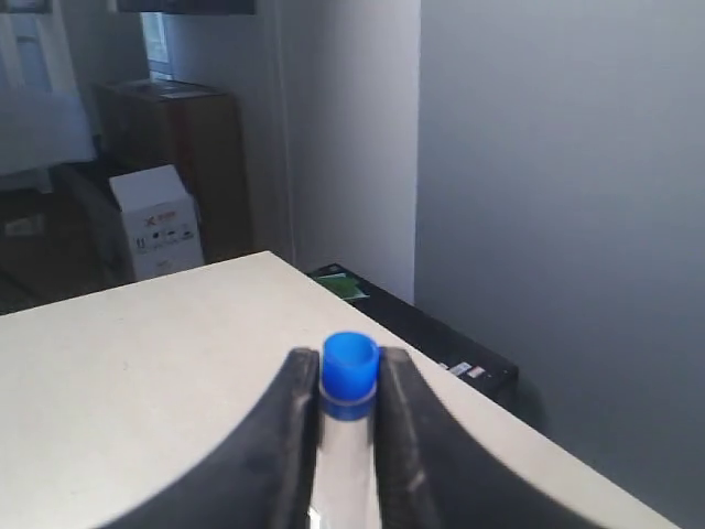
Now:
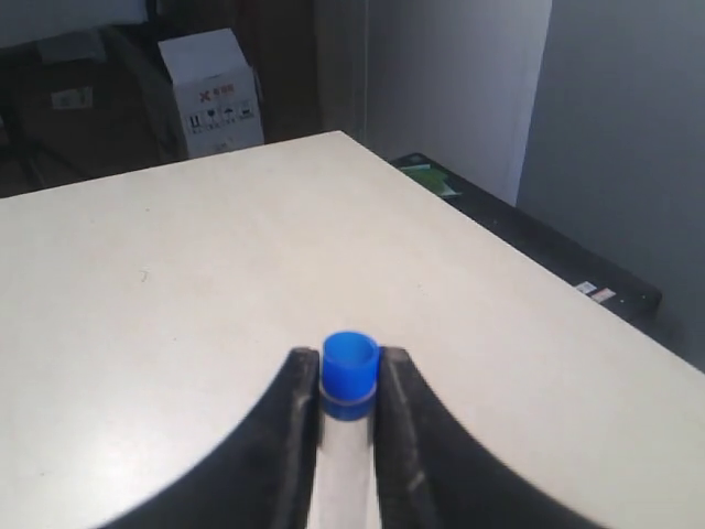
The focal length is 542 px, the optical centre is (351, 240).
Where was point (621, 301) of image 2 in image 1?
[489, 376]
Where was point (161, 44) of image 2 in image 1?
[112, 179]
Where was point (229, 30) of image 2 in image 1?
[172, 166]
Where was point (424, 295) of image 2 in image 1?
hidden
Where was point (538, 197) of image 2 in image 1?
[427, 297]
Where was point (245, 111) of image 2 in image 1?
[186, 233]
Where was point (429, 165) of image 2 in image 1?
[344, 274]
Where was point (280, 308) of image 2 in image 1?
[225, 381]
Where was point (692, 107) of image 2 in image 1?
[513, 230]
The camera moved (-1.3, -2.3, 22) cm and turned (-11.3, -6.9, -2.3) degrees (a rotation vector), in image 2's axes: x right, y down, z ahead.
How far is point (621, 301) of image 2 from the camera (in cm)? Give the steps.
In image 1: (489, 376)
Lens distortion: small
With the camera's turn undone = (489, 376) rotated by (11.3, 6.9, 2.3) degrees = (552, 276)
Disparity in x = 552 - 621 = -69 px
Pixels from centre = 552 - 351 = 201 px
Depth = (focal length * move right - pixels from centre * move ahead) / disparity = (542 * (-1.3) - 201 * 22) / (-69) = (-704.6 - 4422) / (-69) = -5126.6 / (-69) = 74.3 cm
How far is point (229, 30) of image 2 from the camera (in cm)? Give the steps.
In image 1: (172, 166)
Lens distortion: small
With the camera's turn undone = (172, 166) rotated by (11.3, 6.9, 2.3) degrees = (241, 51)
Disparity in y = 51 - 30 = 21 px
Pixels from centre = 51 - 240 = -189 px
Depth = (focal length * move down - pixels from centre * move ahead) / disparity = (542 * (-2.3) - (-189) * 22) / 21 = (-1246.6 - (-4158)) / 21 = 2911.4 / 21 = 138.6 cm
